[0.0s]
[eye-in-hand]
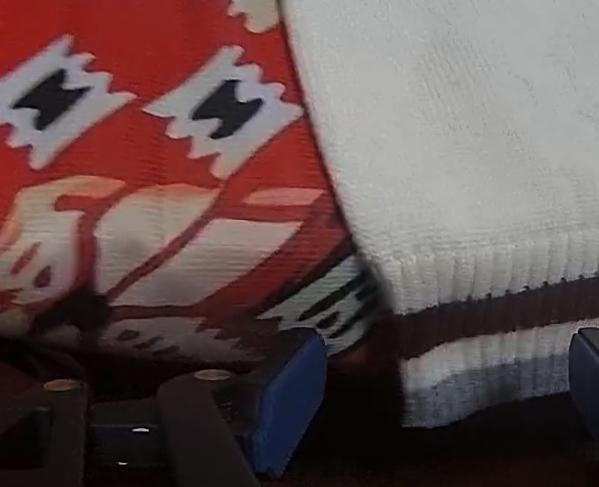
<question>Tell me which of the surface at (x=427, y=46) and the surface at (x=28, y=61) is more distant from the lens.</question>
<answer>The surface at (x=427, y=46)</answer>
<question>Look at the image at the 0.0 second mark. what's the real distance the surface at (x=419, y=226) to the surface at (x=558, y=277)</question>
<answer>4.4 cm</answer>
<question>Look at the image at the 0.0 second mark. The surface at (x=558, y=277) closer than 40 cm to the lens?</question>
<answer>Yes</answer>
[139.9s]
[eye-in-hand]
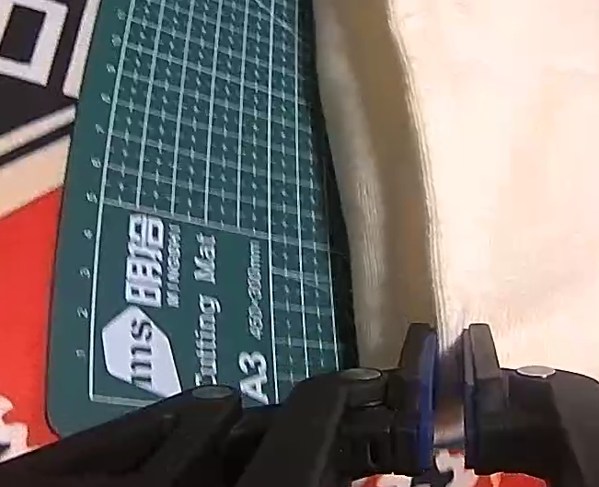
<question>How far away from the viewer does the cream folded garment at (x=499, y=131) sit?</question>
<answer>19.9 cm</answer>
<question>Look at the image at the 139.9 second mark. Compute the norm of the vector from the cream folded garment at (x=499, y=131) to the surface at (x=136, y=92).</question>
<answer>10.8 cm</answer>
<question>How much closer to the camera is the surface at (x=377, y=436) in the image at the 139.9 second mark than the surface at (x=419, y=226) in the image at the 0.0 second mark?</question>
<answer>6.2 cm</answer>
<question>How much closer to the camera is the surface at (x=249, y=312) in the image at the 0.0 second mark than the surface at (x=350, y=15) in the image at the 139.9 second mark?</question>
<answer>5.0 cm</answer>
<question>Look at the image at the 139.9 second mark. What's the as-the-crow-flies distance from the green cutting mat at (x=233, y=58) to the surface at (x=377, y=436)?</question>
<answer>14.6 cm</answer>
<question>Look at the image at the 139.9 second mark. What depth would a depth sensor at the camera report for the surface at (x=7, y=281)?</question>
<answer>15.4 cm</answer>
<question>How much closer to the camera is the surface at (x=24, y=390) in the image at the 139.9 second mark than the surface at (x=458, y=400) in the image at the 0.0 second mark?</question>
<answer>3.7 cm</answer>
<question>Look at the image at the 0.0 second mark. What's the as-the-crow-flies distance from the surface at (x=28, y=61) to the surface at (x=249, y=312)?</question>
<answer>8.1 cm</answer>
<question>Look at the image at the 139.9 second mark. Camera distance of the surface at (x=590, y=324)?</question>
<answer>18.0 cm</answer>
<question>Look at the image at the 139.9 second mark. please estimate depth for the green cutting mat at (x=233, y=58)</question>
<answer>21.3 cm</answer>
